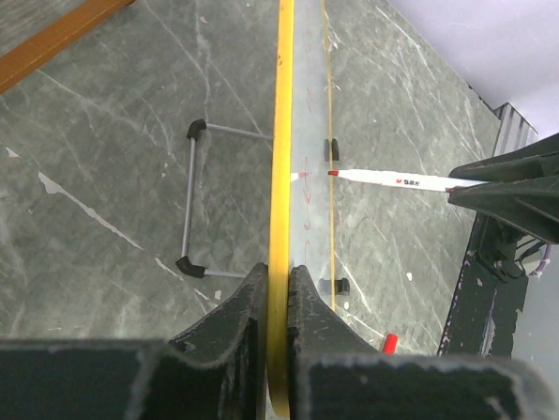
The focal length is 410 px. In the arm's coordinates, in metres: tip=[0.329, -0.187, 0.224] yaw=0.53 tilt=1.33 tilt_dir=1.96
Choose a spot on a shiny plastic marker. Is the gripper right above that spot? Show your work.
Shiny plastic marker: pixel (381, 178)
Where the gripper would land: (159, 341)
Error right in the picture ≈ 0.093 m
Error up in the picture ≈ 0.091 m
Picture right, in the arm's axes = (cos(yaw), sin(yaw)) = (cos(0.53), sin(0.53)) = (0.863, 0.506)
Picture up, in the arm's axes = (-sin(yaw), cos(yaw)) = (-0.506, 0.863)
Move = error right × picture right + error up × picture up = 0.093 × (0.863, 0.506) + 0.091 × (-0.506, 0.863) = (0.034, 0.126) m
New position = tip + move = (0.329, -0.187) + (0.034, 0.126) = (0.363, -0.061) m
Distance to move = √(0.034² + 0.126²) = 0.131 m
Lined up (within 0.02 m)? 0.131 ≥ 0.02, so no
